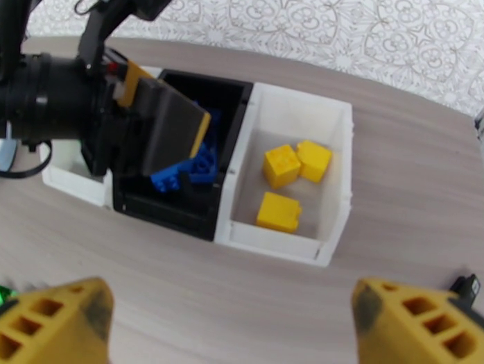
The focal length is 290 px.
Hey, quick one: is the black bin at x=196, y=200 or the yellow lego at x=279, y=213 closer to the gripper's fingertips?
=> The yellow lego.
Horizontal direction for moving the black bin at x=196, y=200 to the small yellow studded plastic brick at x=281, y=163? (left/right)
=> Right.
